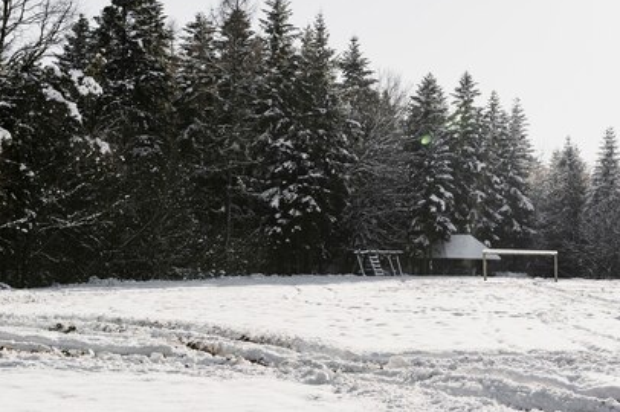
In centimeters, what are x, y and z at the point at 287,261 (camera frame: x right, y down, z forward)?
(-112, 285, 3718)

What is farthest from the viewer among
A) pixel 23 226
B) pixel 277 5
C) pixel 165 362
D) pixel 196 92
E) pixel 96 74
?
pixel 277 5

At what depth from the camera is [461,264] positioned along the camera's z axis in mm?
46008

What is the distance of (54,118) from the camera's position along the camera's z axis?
24300 millimetres

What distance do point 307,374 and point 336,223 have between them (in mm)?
31462

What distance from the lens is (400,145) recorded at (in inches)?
1840

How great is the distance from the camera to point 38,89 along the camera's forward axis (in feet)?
79.9

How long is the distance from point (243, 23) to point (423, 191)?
49.7 feet

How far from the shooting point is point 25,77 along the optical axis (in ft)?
80.5

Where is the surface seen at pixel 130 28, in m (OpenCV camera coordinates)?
(-8.03, -7.98, 32.77)

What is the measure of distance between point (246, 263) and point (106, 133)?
25.6 ft

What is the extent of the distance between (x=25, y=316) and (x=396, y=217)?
3648 centimetres

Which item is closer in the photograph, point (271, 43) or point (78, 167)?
point (78, 167)

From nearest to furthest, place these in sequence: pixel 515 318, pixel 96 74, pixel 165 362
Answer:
pixel 165 362 → pixel 515 318 → pixel 96 74

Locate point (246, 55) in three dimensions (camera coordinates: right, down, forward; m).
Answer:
(-3.41, -8.13, 39.19)

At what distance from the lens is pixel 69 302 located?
49.4ft

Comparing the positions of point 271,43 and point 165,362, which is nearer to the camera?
point 165,362

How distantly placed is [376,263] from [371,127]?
42.2 feet

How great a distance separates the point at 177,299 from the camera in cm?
1622

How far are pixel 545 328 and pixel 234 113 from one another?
27.7 m

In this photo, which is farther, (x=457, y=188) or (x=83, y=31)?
(x=457, y=188)

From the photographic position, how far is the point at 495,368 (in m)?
8.01

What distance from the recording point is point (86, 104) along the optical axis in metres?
26.1
